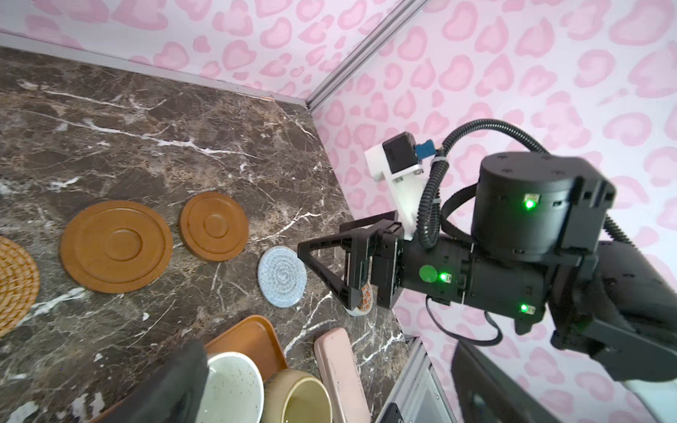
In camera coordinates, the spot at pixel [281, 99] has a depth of 26.8 in.
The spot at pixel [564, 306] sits 7.4 in from the camera.
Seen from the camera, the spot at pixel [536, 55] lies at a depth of 20.6 in.
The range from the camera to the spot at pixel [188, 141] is 16.8 in.
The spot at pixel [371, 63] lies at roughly 27.4 in from the camera.
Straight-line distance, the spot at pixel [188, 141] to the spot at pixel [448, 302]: 17.5 in.
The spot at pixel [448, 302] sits 9.3 in from the camera.
